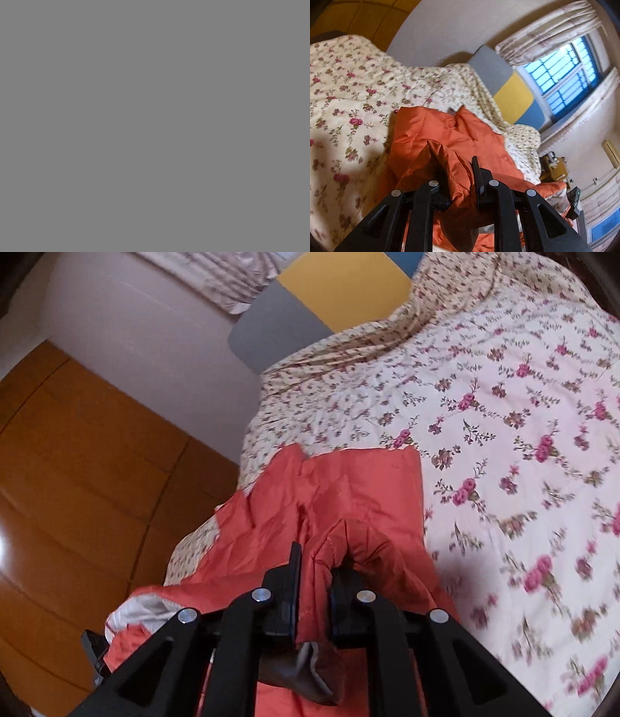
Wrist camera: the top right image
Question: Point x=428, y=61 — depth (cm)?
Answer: approximately 124.8 cm

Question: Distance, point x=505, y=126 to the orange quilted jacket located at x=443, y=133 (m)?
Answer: approximately 0.939 m

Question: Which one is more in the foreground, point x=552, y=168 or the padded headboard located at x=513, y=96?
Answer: the padded headboard located at x=513, y=96

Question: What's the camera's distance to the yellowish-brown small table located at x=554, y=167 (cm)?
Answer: approximately 176.6 cm

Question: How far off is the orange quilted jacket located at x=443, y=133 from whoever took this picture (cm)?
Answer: approximately 26.1 cm

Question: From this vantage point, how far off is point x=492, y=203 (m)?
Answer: approximately 0.064 m

